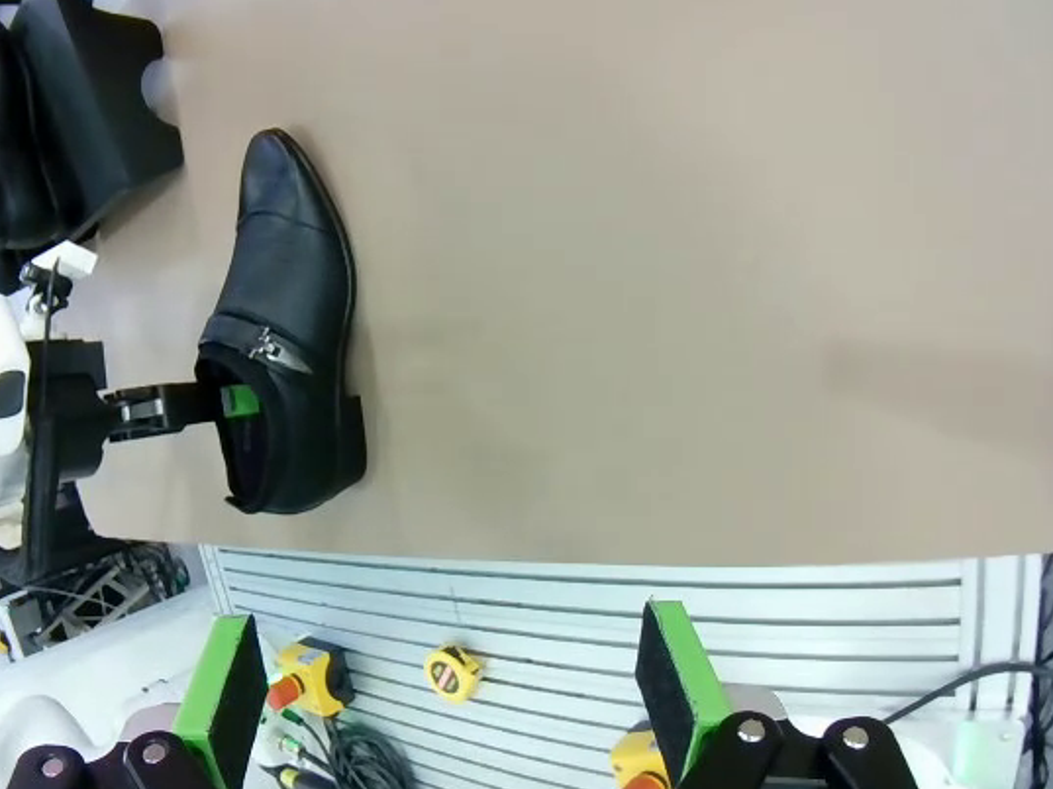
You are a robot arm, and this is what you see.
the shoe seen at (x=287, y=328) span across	4 inches
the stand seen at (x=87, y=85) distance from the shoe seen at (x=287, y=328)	13 inches
